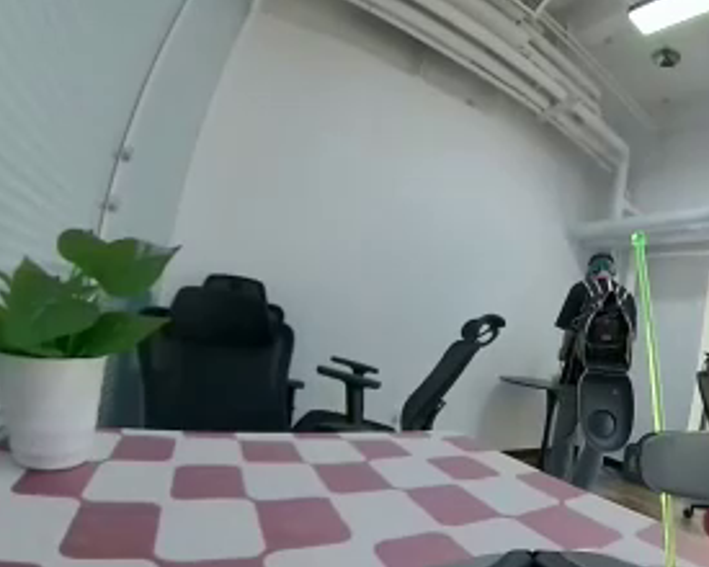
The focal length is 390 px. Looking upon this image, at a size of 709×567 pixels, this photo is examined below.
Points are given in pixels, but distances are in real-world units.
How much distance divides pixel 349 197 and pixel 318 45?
38.13 inches

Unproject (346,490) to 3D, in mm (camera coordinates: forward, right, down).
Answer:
(350, -19, 192)

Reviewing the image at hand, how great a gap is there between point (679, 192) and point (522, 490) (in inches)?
126.75

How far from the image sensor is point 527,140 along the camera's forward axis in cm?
286.7

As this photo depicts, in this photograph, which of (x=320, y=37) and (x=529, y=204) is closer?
(x=320, y=37)

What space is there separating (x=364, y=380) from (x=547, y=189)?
238.4 cm

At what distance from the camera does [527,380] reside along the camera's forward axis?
234.5 centimetres

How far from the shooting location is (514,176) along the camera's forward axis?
2.809m

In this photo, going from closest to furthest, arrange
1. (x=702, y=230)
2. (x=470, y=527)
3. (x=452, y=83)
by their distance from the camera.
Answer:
1. (x=470, y=527)
2. (x=702, y=230)
3. (x=452, y=83)

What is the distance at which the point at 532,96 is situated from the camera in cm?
246.7

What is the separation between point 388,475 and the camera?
393 mm

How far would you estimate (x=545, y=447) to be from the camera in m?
2.427

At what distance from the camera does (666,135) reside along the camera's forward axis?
2.575 metres

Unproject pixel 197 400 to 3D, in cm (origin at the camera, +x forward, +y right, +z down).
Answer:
(121.0, -48.7, 32.9)

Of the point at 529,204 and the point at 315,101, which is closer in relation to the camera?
the point at 315,101

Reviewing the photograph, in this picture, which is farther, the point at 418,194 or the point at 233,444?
the point at 418,194

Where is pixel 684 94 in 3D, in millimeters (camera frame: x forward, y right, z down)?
(2350, 2481, -1769)

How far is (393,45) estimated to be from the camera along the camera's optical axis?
2.556 m

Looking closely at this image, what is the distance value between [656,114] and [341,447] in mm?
3849

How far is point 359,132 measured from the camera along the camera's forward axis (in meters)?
2.455

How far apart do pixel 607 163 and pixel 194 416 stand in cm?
334.9

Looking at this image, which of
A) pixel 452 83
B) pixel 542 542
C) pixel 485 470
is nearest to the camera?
pixel 542 542
